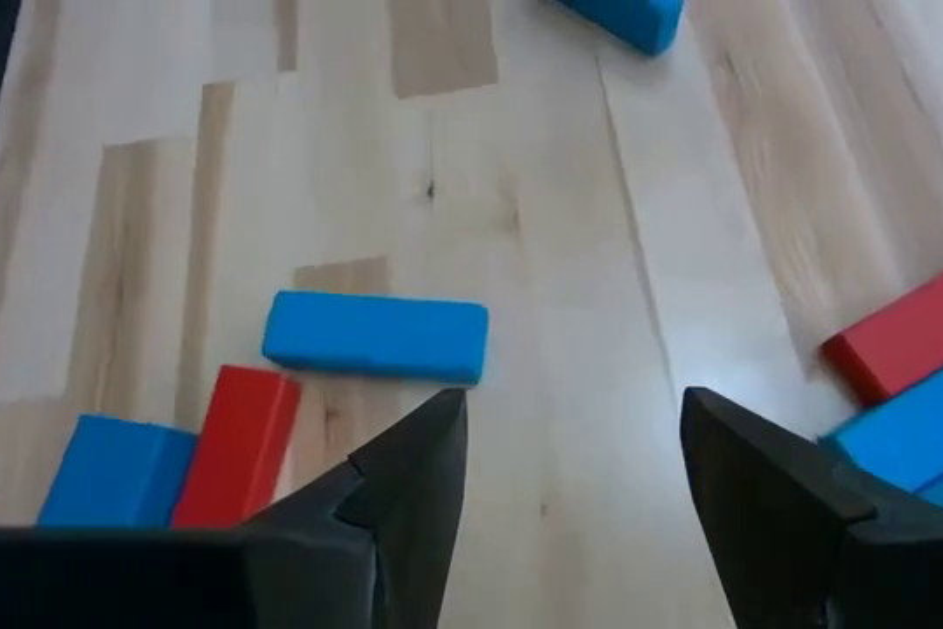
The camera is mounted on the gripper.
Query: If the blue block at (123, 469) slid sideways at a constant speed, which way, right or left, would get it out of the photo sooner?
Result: left
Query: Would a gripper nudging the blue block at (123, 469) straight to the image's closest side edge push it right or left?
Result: left
